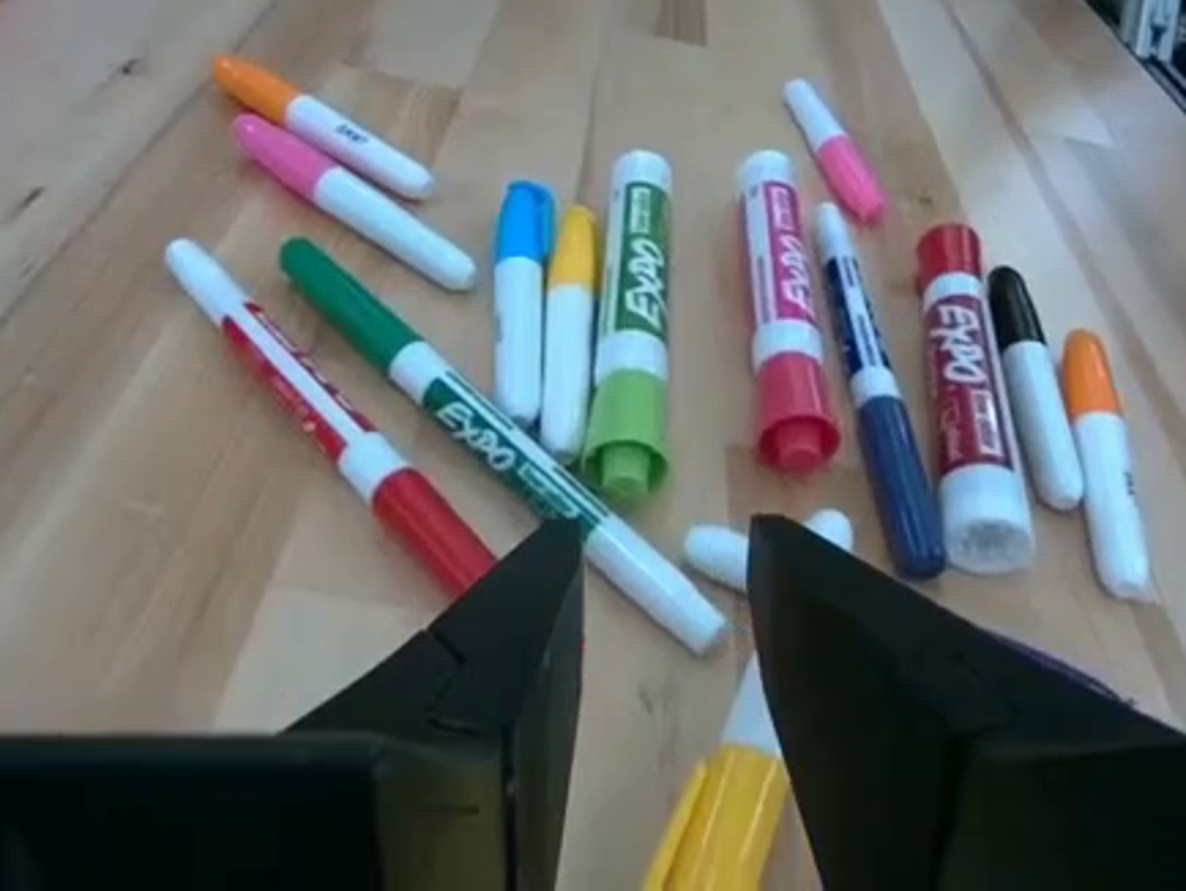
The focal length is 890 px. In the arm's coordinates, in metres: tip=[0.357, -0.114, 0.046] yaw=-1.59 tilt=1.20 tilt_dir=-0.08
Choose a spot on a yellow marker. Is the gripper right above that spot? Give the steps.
Yellow marker: at (711, 824)
Where the gripper would land: (607, 770)
Gap right in the image: about 0.014 m
Gap up in the image: about -0.012 m
Image right, in the arm's axes = (cos(yaw), sin(yaw)) = (cos(-1.59), sin(-1.59)) = (-0.019, -1.000)
Image up, in the arm's axes = (-sin(yaw), cos(yaw)) = (1.000, -0.019)
Move = gap right * image right + gap up * image up = 0.014 * (-0.019, -1.000) + (-0.012) * (1.000, -0.019) = (-0.012, -0.014) m
Goal = tip + move = (0.357, -0.114) + (-0.012, -0.014) = (0.345, -0.128) m
Length of the move = sqrt((-0.012)^2 + (-0.014)^2) = 0.018 m
Lined up (within 0.02 m)? 0.018 < 0.02, so yes
